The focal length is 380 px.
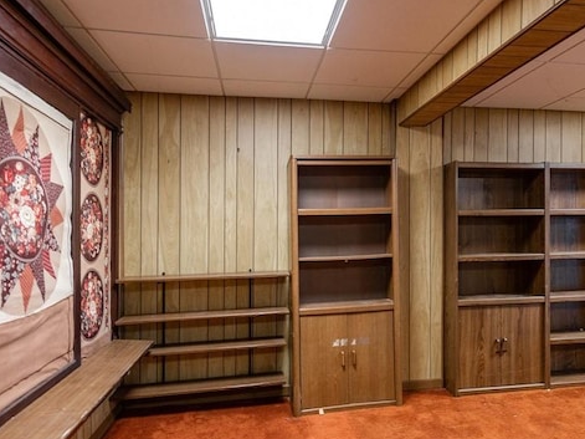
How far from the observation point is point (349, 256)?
296cm

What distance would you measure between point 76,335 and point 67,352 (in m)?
0.13

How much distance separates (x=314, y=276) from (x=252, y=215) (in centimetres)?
73

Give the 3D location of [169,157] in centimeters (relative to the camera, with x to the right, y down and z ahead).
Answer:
(-99, -50, 313)

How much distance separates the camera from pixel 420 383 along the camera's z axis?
10.8 feet

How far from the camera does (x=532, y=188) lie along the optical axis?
3.35 metres

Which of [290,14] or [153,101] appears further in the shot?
[153,101]

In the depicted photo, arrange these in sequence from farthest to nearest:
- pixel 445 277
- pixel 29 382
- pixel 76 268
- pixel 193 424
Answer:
pixel 445 277, pixel 193 424, pixel 76 268, pixel 29 382

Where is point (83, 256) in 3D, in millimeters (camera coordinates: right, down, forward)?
(-1311, 235, 2464)

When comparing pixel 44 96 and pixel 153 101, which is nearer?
pixel 44 96

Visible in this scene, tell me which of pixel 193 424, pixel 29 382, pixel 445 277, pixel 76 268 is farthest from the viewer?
pixel 445 277

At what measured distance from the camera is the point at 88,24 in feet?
6.62

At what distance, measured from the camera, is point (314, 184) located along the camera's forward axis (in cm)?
320

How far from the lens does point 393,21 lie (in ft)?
6.38

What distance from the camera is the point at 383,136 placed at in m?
3.34

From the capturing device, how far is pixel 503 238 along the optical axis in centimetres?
345

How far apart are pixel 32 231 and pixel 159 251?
4.21 ft

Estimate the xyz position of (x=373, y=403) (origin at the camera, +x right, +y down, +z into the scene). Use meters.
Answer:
(0.63, 1.43, 2.96)

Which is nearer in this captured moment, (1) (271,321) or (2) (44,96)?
(2) (44,96)

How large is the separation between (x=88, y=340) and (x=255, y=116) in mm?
2039

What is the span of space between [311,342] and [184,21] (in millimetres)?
2269

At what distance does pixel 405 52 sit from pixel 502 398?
279cm

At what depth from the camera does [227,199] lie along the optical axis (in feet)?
10.5
